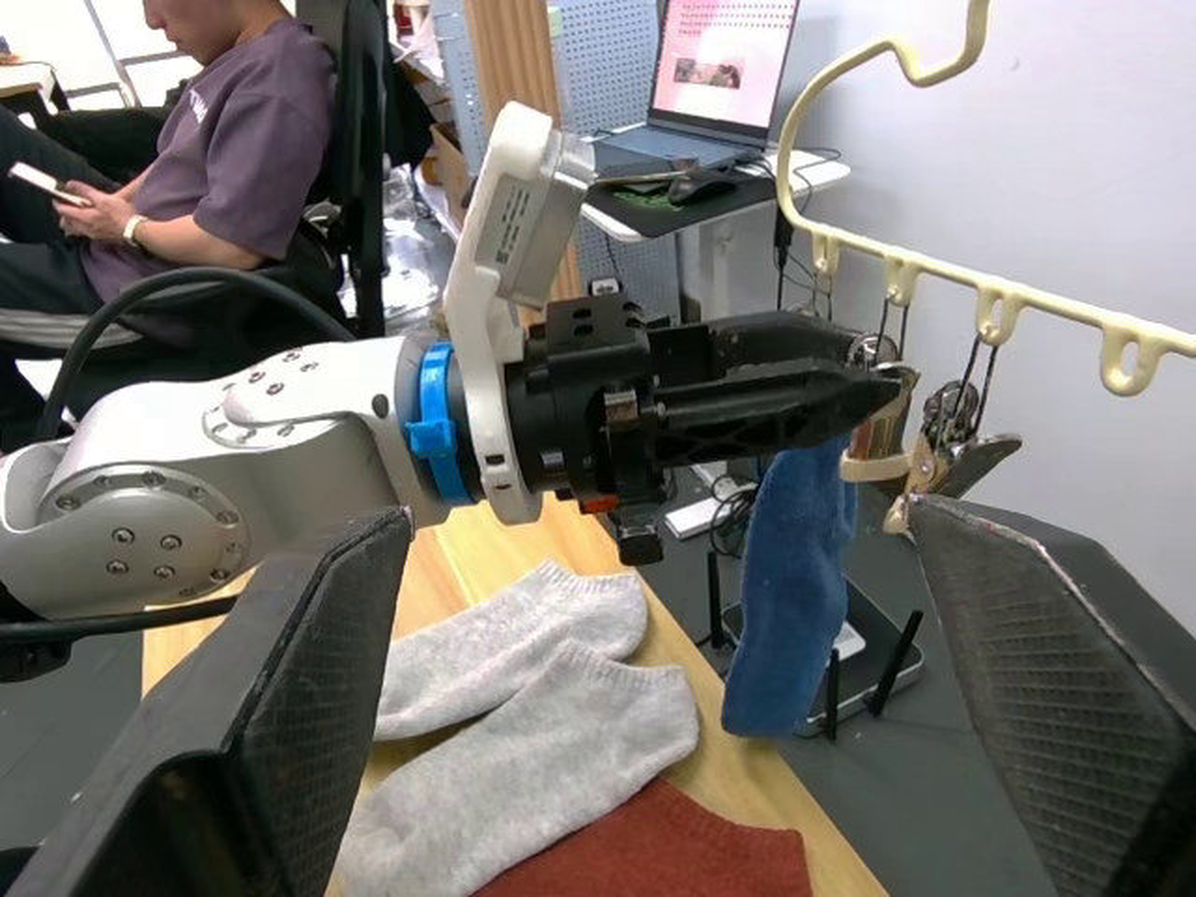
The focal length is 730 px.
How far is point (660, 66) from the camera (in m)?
1.43
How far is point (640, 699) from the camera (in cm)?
37.8
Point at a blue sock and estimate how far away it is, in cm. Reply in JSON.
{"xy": [804, 518], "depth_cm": 28.7}
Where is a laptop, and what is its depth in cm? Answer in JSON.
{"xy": [720, 64], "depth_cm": 130.2}
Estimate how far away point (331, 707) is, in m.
0.07
